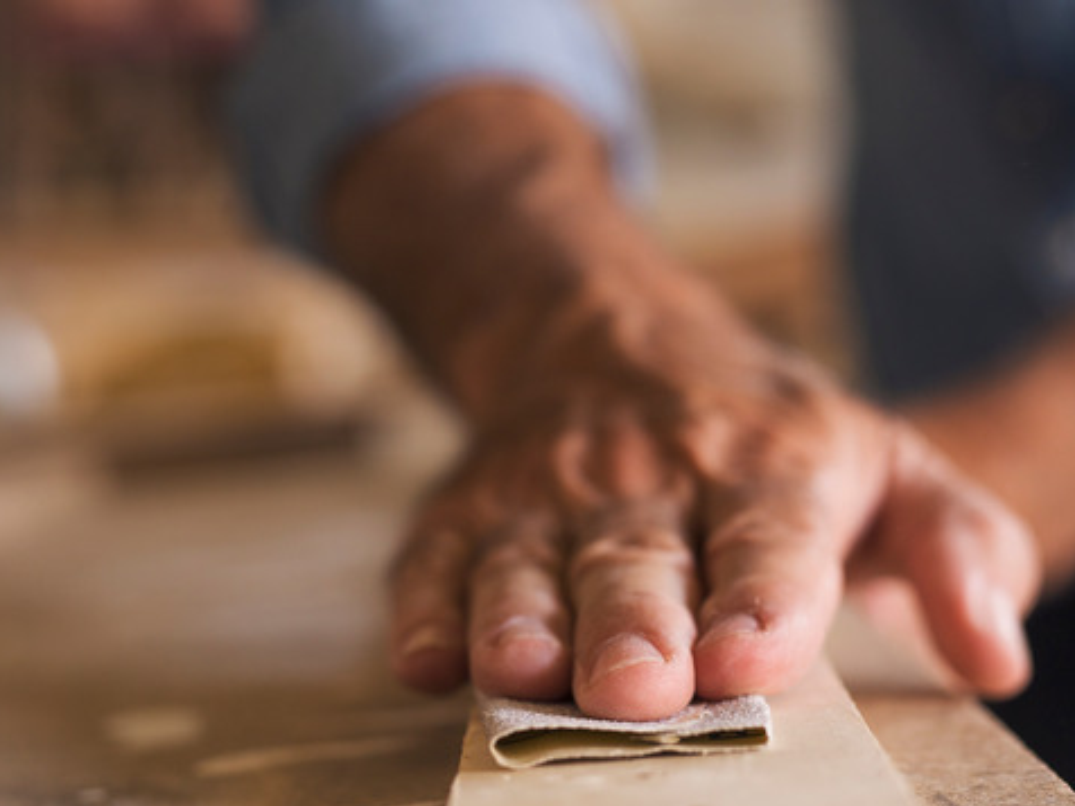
Estimate depth: the folded sandpaper at x=617, y=737. Measure in cm. No need to be exact. Tell me briefly.
=> 36 centimeters, roughly.
